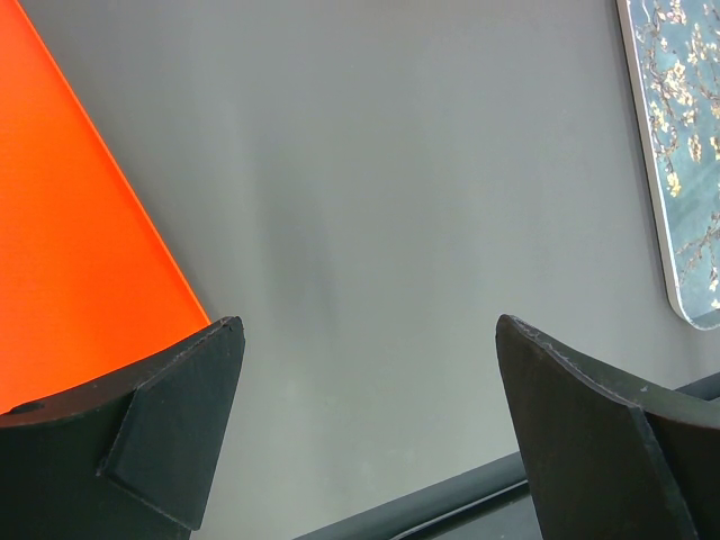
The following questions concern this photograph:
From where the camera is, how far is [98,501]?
7.2 centimetres

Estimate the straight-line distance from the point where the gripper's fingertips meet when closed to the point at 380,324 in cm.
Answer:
19.0

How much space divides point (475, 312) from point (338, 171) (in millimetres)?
162

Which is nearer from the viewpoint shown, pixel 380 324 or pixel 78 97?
pixel 78 97

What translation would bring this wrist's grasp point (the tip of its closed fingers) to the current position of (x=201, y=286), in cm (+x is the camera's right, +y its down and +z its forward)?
(-10.9, -0.9, 14.1)

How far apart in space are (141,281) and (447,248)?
0.23 meters

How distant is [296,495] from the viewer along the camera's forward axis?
309 millimetres

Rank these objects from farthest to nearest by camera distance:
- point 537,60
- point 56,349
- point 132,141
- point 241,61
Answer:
point 537,60 → point 241,61 → point 132,141 → point 56,349

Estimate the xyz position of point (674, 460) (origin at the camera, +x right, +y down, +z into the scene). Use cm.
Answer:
(4.4, 2.7, 6.1)

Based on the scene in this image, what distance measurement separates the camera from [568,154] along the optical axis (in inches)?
16.27

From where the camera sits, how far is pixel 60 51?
263 mm

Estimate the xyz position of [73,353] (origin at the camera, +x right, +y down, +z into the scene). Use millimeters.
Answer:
(-174, 49, 259)

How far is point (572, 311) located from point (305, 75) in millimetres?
311

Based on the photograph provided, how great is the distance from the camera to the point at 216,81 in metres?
0.30

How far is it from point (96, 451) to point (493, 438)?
358 millimetres

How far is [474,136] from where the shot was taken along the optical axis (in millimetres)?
374

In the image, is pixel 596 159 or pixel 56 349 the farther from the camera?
pixel 596 159

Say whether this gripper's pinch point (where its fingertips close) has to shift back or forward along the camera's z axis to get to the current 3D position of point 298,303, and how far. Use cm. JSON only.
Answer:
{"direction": "forward", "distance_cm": 16.5}

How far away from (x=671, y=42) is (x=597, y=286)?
0.28 m

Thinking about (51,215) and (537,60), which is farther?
(537,60)

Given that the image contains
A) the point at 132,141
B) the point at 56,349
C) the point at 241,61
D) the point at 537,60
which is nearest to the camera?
the point at 56,349

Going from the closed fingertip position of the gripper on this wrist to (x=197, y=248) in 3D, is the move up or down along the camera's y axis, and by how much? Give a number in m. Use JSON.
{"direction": "up", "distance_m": 0.034}

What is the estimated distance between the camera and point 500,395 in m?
0.38

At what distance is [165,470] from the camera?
0.09 meters

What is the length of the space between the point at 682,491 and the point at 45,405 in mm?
102

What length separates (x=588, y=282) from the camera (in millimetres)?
419

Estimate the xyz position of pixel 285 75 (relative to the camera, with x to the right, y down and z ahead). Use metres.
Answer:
(-0.058, -0.140, 0.315)
